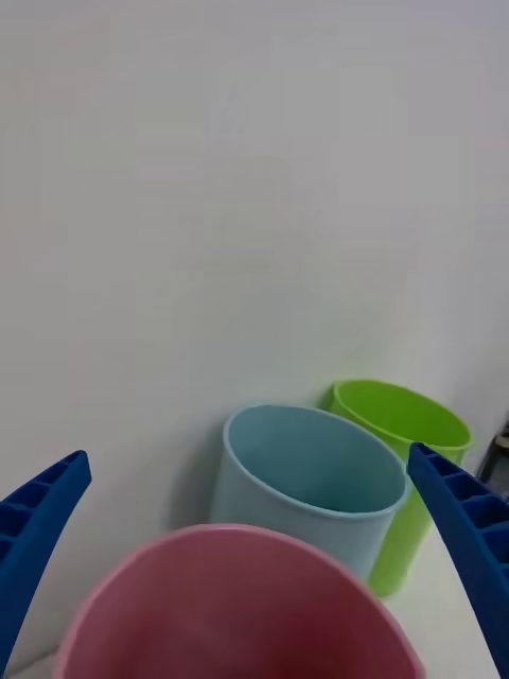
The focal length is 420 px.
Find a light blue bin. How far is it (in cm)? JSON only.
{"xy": [308, 482], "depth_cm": 46.2}
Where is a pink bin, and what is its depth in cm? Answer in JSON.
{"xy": [222, 605], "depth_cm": 26.1}
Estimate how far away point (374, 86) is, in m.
0.387
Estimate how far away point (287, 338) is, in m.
0.430
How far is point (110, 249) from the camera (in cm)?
27.9
